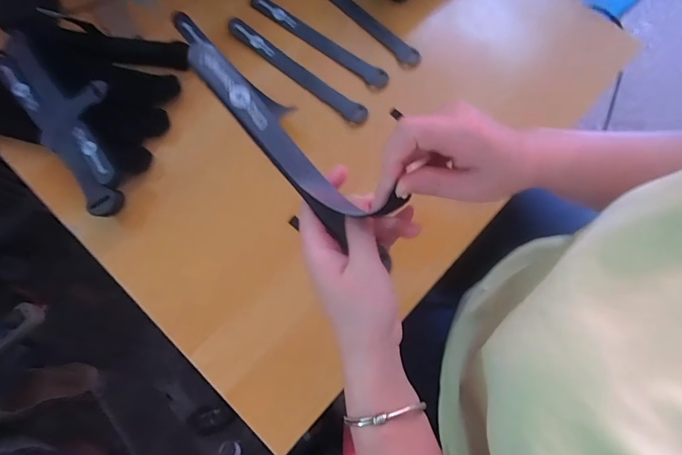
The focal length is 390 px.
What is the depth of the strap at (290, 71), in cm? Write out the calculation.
Endpoints: (228, 24), (366, 121)
True span ≈ 19.1 cm
Apparent span = √((366 - 228)² + (121 - 24)²) = 169 px
Distance from the camera = focal length × true span / apparent span = 390 × 19.1 / 169 = 44.1 cm
